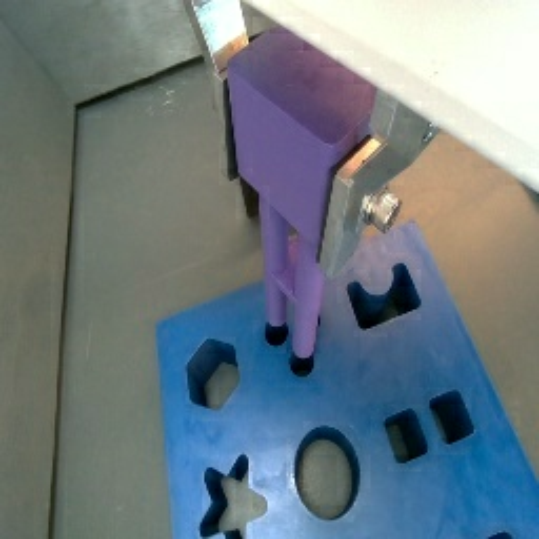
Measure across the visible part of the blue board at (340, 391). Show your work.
Actual size ≈ 23.3 cm
Opposite edges: (162, 406), (488, 379)
Size in pixels = √((488 - 162)² + (406 - 379)²) = 327 px
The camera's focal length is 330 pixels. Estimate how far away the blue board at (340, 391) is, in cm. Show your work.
Depth = focal length × actual size / size in pixels = 330 × 23.3 / 327 = 23.5 cm
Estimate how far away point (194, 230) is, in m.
0.367
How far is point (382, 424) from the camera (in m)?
0.224
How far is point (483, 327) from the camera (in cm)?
28.7
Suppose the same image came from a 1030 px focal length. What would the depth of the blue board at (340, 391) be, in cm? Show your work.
Depth = focal length × actual size / size in pixels = 1030 × 23.3 / 327 = 73.4 cm
